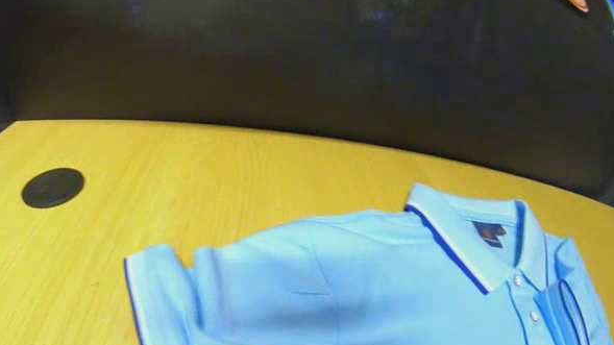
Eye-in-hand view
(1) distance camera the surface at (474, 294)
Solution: Approximately 0.195 m
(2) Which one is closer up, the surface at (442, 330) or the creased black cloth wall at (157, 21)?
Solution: The surface at (442, 330)
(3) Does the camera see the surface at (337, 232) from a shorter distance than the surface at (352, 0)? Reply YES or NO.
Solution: YES
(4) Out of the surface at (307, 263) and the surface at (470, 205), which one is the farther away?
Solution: The surface at (470, 205)
